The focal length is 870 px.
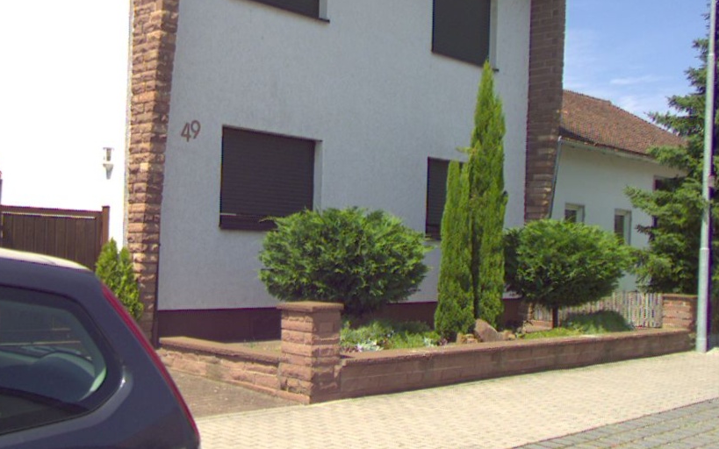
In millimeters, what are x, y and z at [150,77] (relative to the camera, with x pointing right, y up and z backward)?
(-2442, 1673, -10010)

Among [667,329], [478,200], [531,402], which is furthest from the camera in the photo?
[667,329]

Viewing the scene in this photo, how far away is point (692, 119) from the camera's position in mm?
16365

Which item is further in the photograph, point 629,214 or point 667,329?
point 629,214

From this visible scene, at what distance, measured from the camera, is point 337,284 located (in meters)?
10.1

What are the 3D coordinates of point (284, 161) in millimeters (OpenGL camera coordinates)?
(-1087, 850, -12396)

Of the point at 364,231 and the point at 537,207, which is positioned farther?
the point at 537,207

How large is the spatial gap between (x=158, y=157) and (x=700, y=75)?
9.96 m

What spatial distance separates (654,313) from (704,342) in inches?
35.8

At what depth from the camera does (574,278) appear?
13763 millimetres

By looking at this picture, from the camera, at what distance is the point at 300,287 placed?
33.5ft

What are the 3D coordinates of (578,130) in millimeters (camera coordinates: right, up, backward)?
(4154, 1778, -18579)

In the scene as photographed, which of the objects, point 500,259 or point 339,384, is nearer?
point 339,384

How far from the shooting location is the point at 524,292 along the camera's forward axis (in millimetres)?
14562

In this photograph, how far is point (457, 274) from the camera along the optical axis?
41.2 feet

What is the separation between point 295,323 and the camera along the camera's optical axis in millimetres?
8342

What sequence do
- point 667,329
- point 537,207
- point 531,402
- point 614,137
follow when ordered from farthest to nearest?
point 614,137, point 537,207, point 667,329, point 531,402

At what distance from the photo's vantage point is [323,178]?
506 inches

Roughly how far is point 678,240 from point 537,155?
2.79m

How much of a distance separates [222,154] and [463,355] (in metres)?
3.90

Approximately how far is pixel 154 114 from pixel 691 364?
8026mm

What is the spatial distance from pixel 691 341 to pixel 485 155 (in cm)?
482

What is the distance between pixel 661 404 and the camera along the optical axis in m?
9.43
